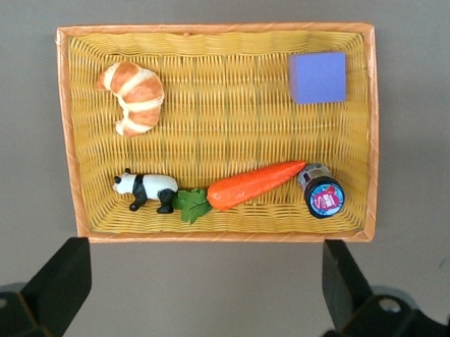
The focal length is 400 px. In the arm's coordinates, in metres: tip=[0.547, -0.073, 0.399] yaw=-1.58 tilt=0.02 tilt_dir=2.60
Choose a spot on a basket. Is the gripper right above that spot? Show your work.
Basket: at (231, 119)
Where the gripper would land: (227, 126)
Gap right in the picture ~ 0.006 m
Gap up in the picture ~ 0.011 m
Picture right, in the arm's axes = (cos(yaw), sin(yaw)) = (cos(-1.58), sin(-1.58)) = (-0.009, -1.000)
Picture up, in the arm's axes = (-sin(yaw), cos(yaw)) = (1.000, -0.009)
Move = gap right * picture right + gap up * picture up = 0.006 * (-0.009, -1.000) + 0.011 * (1.000, -0.009) = (0.011, -0.006) m
Target = tip + move = (0.547, -0.073) + (0.011, -0.006) = (0.558, -0.079) m
Length of the move = sqrt(0.011**2 + (-0.006)**2) = 0.013 m
Lined up (within 0.02 m)? 0.013 < 0.02, so yes
